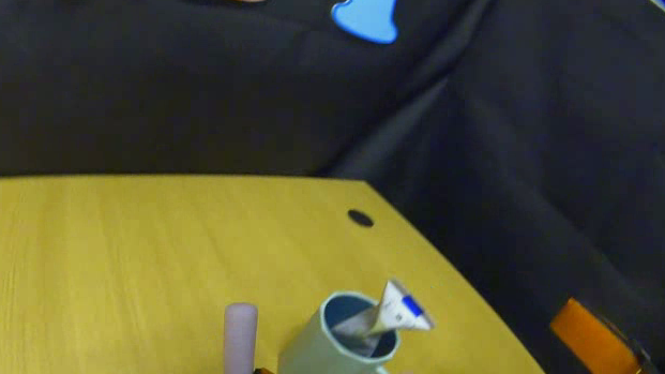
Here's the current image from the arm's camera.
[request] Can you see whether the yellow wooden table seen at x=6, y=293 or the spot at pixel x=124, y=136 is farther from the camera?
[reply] the spot at pixel x=124, y=136
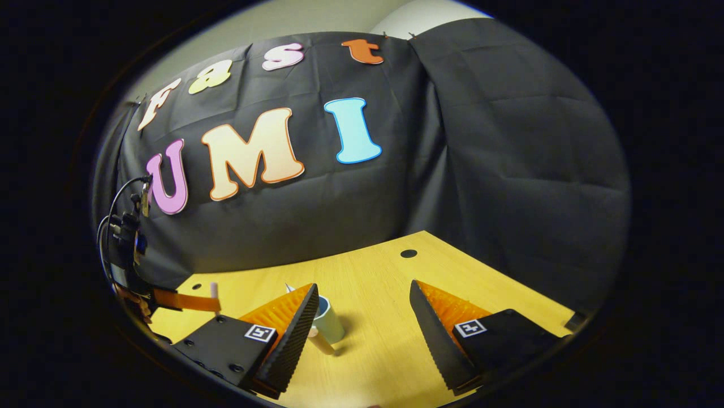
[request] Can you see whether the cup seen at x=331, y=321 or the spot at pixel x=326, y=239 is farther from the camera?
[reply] the spot at pixel x=326, y=239
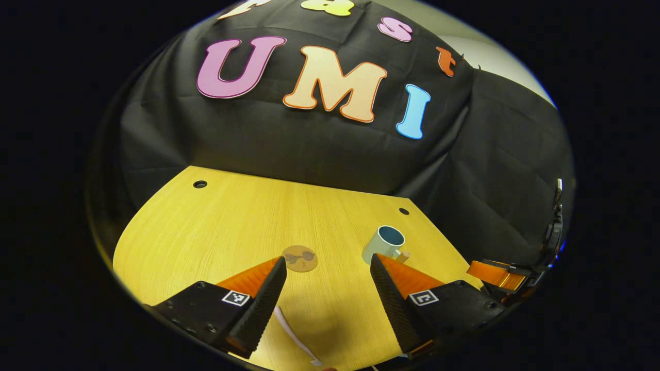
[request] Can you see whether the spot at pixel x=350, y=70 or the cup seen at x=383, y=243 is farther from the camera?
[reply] the spot at pixel x=350, y=70
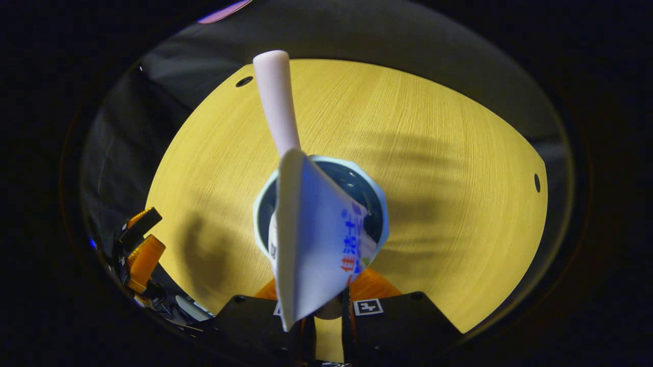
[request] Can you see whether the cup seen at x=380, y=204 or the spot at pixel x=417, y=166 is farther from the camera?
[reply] the spot at pixel x=417, y=166
